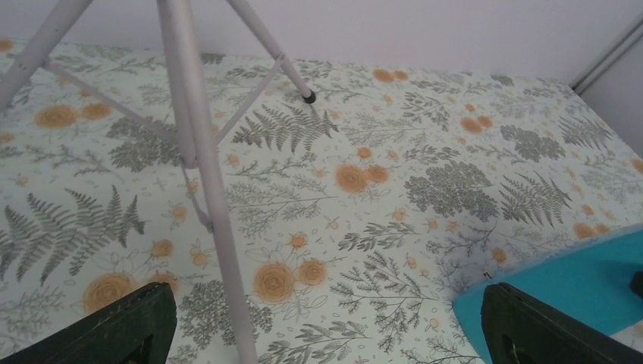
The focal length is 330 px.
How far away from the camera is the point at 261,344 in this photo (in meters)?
0.29

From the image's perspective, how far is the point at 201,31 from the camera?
496mm

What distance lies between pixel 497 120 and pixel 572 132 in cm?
17.7

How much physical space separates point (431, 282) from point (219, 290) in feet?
0.76

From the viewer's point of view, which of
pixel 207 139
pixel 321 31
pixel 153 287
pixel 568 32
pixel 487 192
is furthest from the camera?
pixel 568 32

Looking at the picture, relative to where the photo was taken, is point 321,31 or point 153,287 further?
point 321,31

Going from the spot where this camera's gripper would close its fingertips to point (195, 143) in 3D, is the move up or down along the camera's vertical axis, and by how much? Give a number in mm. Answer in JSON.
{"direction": "up", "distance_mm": 58}

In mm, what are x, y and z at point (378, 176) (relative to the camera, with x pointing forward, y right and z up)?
(451, 77, 7)

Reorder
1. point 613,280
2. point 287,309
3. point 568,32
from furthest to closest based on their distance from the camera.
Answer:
point 568,32
point 287,309
point 613,280

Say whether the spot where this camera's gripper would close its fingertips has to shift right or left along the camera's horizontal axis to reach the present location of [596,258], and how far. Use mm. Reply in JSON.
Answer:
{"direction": "right", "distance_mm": 209}

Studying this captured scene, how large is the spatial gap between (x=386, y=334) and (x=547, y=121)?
57.1 cm

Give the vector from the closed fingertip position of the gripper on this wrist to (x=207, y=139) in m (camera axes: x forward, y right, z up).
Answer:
(0.108, -0.074, 0.060)

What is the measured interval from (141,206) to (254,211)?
11.8 cm

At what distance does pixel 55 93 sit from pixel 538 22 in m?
0.81

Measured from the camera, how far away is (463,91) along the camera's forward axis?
641 mm

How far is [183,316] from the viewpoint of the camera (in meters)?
0.29

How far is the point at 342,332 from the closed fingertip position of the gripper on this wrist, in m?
0.25

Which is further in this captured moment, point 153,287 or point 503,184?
point 503,184

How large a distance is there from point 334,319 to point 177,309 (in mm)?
146

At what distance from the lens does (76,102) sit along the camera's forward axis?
1.332ft

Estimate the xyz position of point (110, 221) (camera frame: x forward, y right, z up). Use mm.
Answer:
(328, -214, -40)

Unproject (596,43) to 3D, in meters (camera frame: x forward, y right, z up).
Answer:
(0.709, 0.597, 0.300)

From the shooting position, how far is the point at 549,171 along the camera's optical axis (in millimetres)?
550

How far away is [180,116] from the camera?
29.0cm

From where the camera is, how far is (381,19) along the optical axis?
1.801ft

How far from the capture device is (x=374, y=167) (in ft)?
1.51

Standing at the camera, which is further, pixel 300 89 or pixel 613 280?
pixel 300 89
